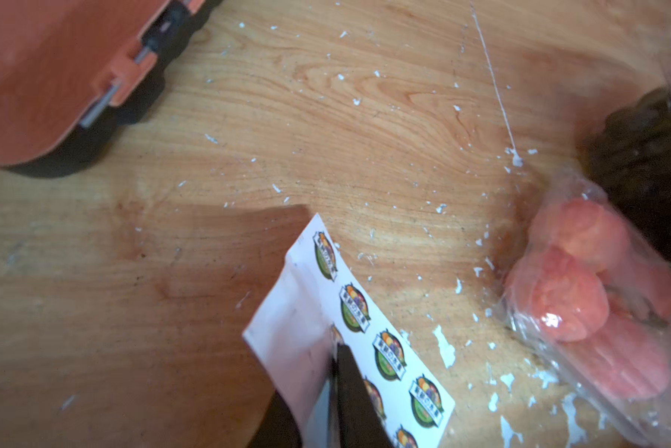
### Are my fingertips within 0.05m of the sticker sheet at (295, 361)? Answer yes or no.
yes

